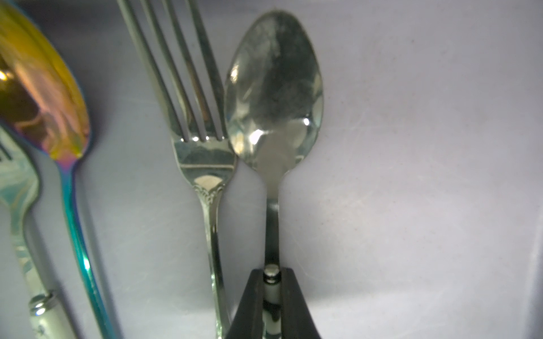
> Is the point at 457,307 out past 2 inches from the camera?
yes
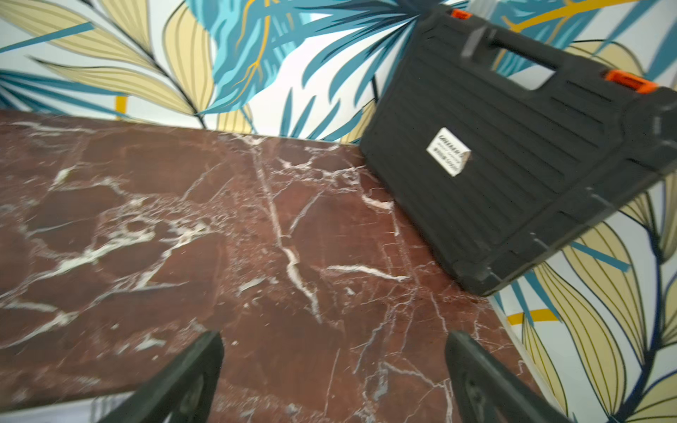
> Is the point at 188,182 out past 8.1 inches from the camera?
yes
